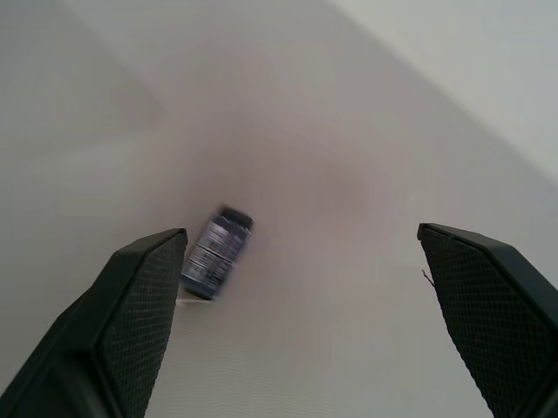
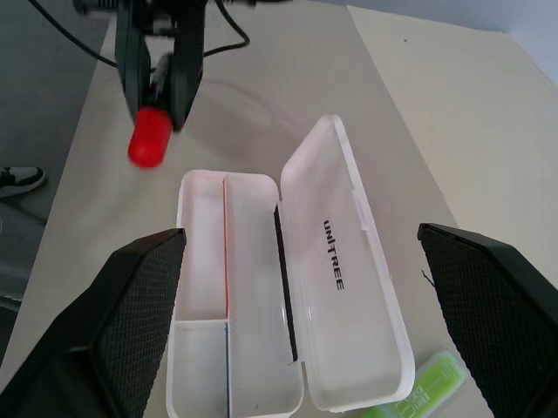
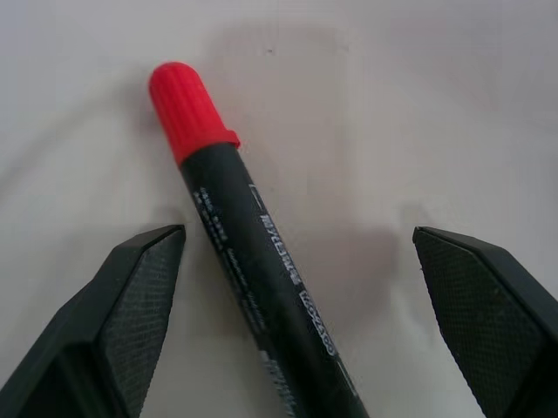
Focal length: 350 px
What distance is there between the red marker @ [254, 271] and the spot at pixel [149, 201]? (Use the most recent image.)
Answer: 4.2cm
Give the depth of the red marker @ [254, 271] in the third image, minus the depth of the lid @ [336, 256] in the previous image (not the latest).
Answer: -13.7cm
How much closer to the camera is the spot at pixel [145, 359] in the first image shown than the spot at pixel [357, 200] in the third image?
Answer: 3.9cm
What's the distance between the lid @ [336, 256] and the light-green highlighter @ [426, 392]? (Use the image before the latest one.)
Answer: 11.8cm
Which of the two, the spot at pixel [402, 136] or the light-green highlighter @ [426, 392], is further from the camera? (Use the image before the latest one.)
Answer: the spot at pixel [402, 136]
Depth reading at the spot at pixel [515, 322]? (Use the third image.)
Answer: 6.1cm
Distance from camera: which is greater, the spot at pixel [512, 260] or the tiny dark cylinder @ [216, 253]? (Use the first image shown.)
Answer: the tiny dark cylinder @ [216, 253]
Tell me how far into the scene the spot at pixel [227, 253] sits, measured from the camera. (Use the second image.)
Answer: 27.7cm
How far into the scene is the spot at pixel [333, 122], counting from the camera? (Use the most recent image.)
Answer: 11.6cm
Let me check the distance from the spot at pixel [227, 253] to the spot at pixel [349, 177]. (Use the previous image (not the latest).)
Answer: 11.8cm
